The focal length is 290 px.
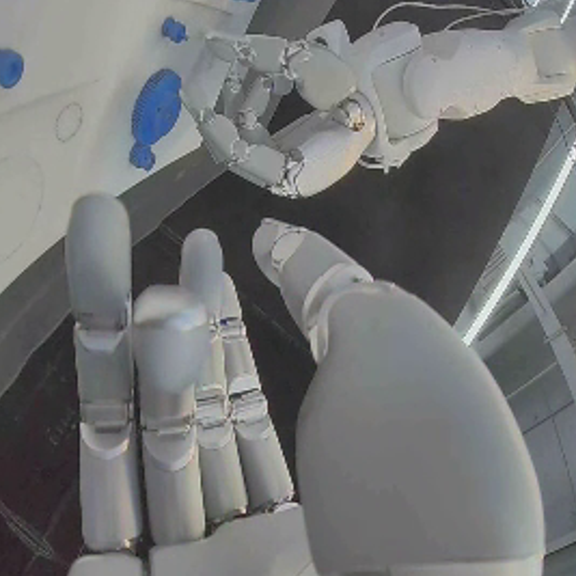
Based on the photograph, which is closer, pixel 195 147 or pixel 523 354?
pixel 195 147

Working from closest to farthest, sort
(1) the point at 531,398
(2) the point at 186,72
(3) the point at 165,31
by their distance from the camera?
(3) the point at 165,31, (2) the point at 186,72, (1) the point at 531,398

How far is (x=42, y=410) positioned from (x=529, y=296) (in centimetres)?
310.3

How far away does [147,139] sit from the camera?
0.821 ft

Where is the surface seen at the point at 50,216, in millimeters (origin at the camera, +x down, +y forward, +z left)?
(-51, 190, 188)

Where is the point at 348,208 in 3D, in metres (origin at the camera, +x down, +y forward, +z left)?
(-0.210, 0.938, -0.194)

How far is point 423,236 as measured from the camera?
3.071 feet

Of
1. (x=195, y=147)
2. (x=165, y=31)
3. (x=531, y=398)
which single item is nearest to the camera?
(x=165, y=31)

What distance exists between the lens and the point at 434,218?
907 mm

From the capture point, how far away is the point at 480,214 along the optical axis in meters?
0.874

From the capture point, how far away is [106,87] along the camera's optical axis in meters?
0.181

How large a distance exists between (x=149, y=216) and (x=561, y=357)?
2405mm

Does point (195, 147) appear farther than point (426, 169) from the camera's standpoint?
No

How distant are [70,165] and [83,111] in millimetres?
36

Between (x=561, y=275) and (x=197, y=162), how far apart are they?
2.866 meters

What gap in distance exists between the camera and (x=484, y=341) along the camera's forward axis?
2436 millimetres

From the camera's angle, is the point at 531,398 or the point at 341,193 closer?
the point at 341,193

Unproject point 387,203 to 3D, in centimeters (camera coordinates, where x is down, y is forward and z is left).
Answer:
(-22.4, 91.5, -31.9)

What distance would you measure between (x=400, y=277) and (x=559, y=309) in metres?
1.996

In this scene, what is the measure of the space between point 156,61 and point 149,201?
18.5 cm

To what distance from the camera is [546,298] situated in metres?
1.902

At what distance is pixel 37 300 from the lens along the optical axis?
22.4 centimetres

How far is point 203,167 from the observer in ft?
1.668
